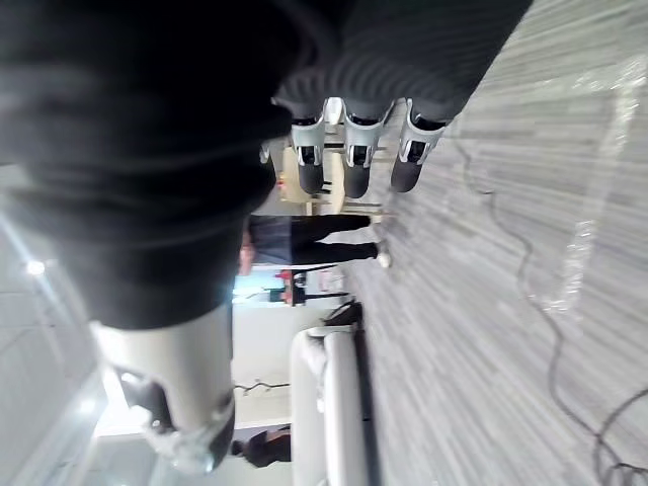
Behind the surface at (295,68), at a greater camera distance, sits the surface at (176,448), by 4.0 cm.
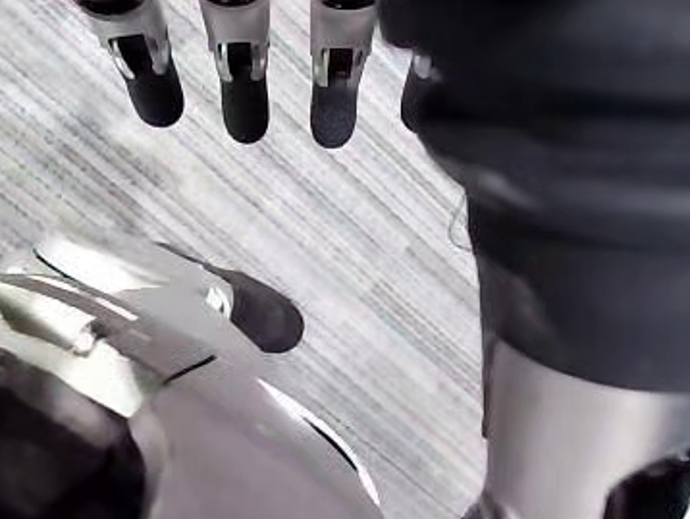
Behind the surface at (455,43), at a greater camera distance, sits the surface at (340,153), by 56.4 cm.
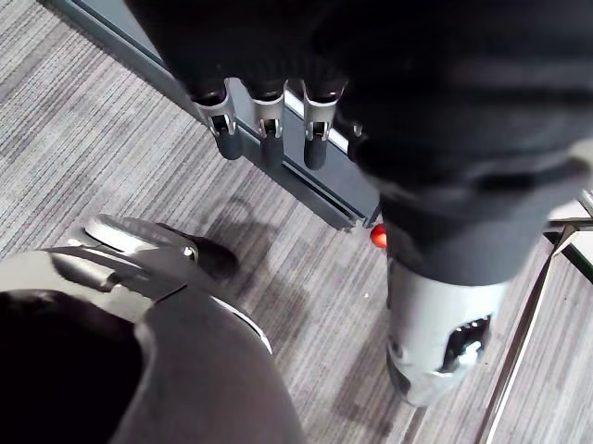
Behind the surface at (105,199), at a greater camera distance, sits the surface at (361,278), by 13.5 cm.
